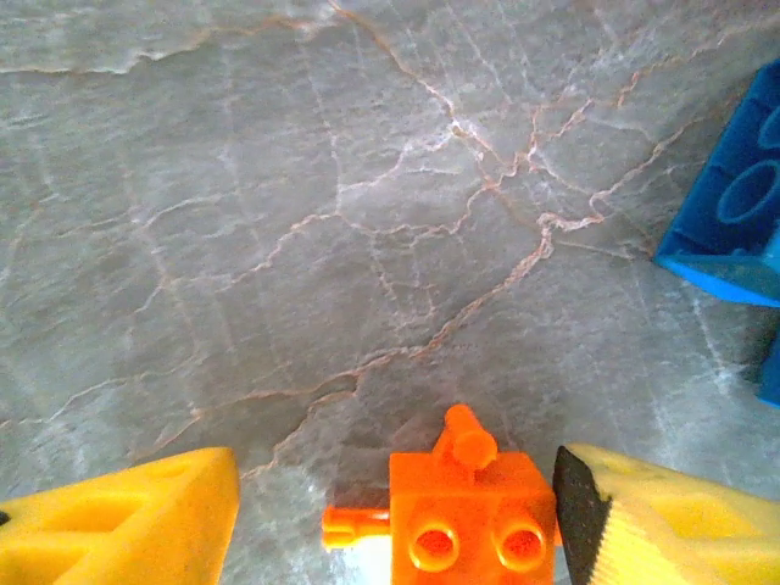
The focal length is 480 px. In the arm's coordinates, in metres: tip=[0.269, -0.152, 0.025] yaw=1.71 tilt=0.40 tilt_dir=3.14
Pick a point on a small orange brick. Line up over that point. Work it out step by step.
Small orange brick: pixel (469, 518)
Spot straight below the gripper: (388, 457)
Offset right in the image ≈ 0.015 m
Offset up in the image ≈ -0.008 m
Image right, in the arm's axes = (cos(yaw), sin(yaw)) = (cos(1.71), sin(1.71)) = (-0.139, 0.990)
Image up, in the arm's axes = (-sin(yaw), cos(yaw)) = (-0.990, -0.139)
Move = offset right × image right + offset up × image up = 0.015 × (-0.139, 0.990) + (-0.008) × (-0.990, -0.139) = (0.006, 0.016) m
Goal = tip + move = (0.269, -0.152) + (0.006, 0.016) = (0.275, -0.136) m
Length of the move = √(0.006² + 0.016²) = 0.017 m
Lined up to begin with (within 0.02 m)? 0.017 < 0.02, so yes
